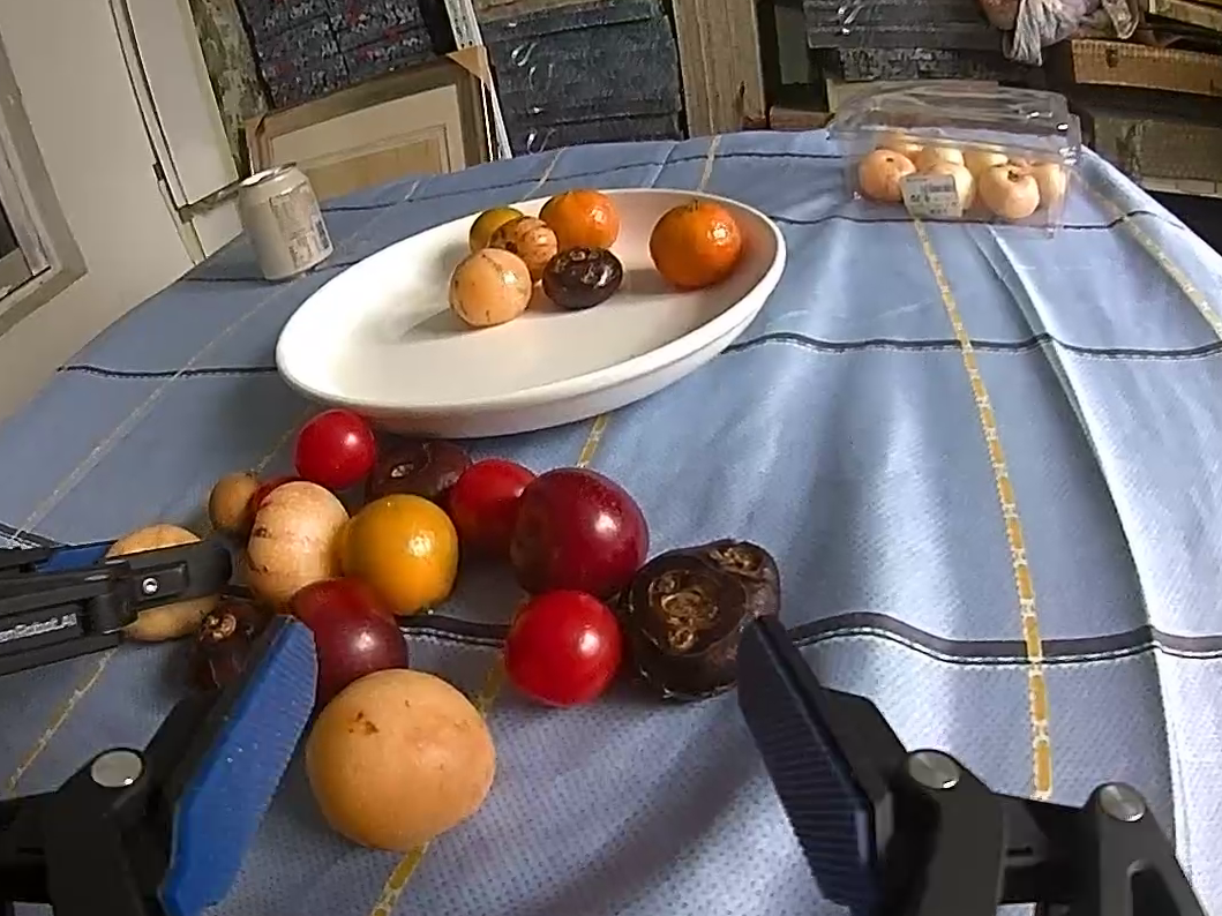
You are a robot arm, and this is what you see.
If a depth image from this camera shows near things brighter, would the small red tomato located at 563,647 appear brighter than the dark wrinkled fruit located at 576,278? Answer in JSON.
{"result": "yes"}
If the gripper always grabs whichever remaining object is closest to the camera, would it grab the dark wrinkled fruit located at 576,278 earlier than the small red tomato located at 563,647? Answer in JSON.
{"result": "no"}
